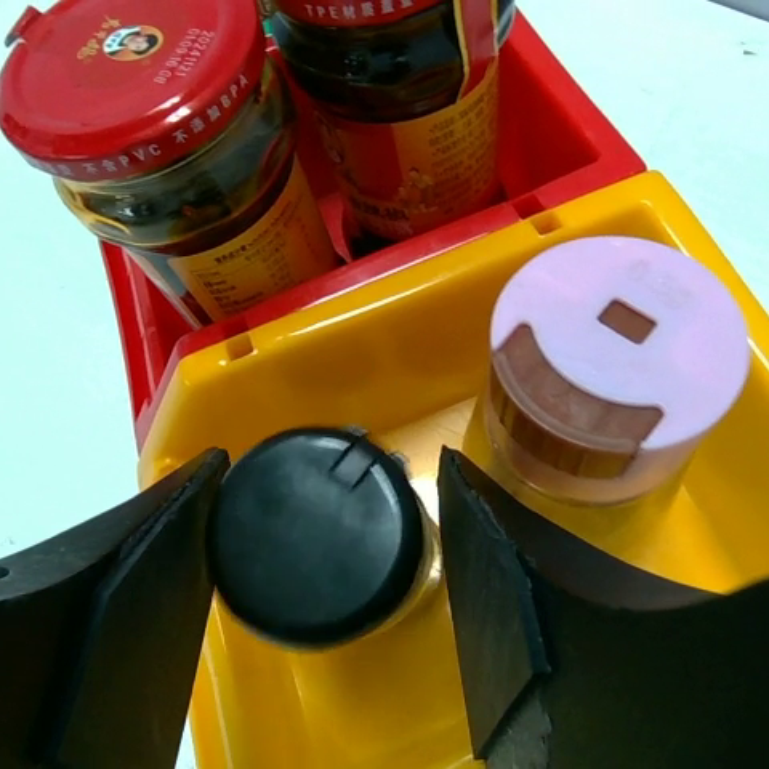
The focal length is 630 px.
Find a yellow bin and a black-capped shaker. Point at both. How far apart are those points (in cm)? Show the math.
Yellow bin: at (375, 313), depth ≈ 16.7 cm
Black-capped shaker: at (316, 537), depth ≈ 11.2 cm
Offset in the image plane ≈ 4.9 cm
Depth offset = 16.7 − 11.2 = 5.5 cm
Straight-line distance = √(offset in the image plane² + depth offset²) = √(4.9² + 5.5²) = 7.4 cm
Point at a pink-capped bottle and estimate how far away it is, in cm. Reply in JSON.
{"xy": [617, 345], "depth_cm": 11.5}
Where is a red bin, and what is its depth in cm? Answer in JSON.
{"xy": [567, 128], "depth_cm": 18.6}
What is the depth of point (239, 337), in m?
0.169
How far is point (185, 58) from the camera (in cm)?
13.4
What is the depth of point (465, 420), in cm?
22.7
